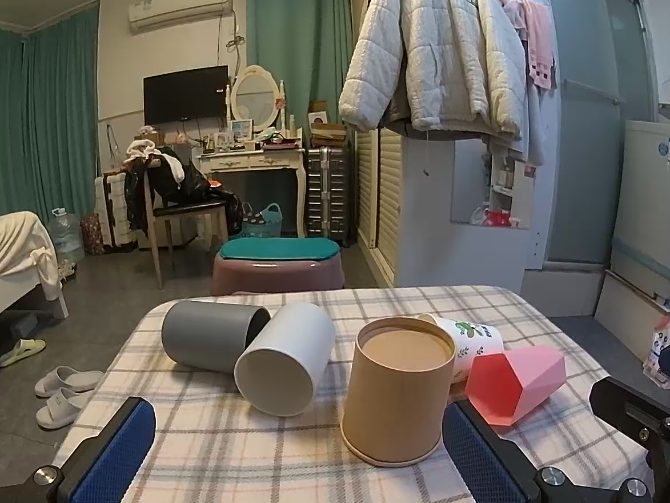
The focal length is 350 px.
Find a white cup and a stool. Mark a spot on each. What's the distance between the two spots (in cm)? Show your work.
White cup: at (285, 365), depth ≈ 27.2 cm
Stool: at (280, 268), depth ≈ 81.4 cm
Difference across the image ≈ 13.1 cm
Depth difference = 81.4 - 27.2 = 54.2 cm
Distance = sqrt(difference across the image^2 + depth difference^2) = sqrt(13.1^2 + 54.2^2) = 55.8 cm
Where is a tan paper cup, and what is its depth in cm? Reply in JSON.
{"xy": [397, 394], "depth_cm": 21.8}
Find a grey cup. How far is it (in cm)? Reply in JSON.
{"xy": [208, 334], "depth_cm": 32.7}
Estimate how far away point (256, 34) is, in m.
2.179
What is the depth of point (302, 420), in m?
0.291
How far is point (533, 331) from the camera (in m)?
0.397
